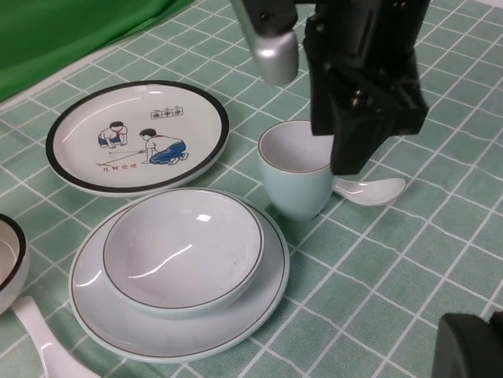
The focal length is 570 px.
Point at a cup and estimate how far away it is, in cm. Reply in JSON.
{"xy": [297, 174], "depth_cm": 46.4}
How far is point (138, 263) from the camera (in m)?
0.482
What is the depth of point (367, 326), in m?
0.448
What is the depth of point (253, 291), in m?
0.458
